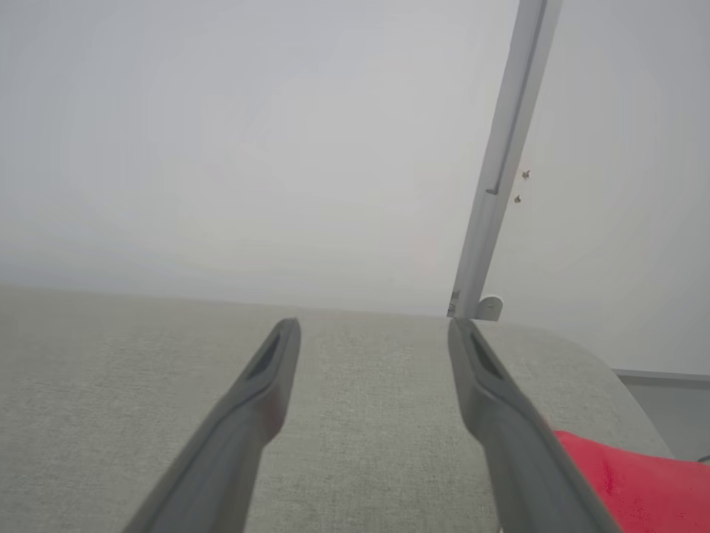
> depth of the plain matt wall located at x=188, y=148
It's roughly 486 mm from the lens.
> From where the camera stands, is pixel x=161, y=503 or pixel x=546, y=178 closer?
Should be pixel x=161, y=503.
> how far away is pixel x=621, y=350 from pixel x=521, y=345
Estimated: 447 mm.
> Please give distance of the pale grey slanted bar located at x=506, y=148 from pixel x=323, y=269.
About 313 mm apart.
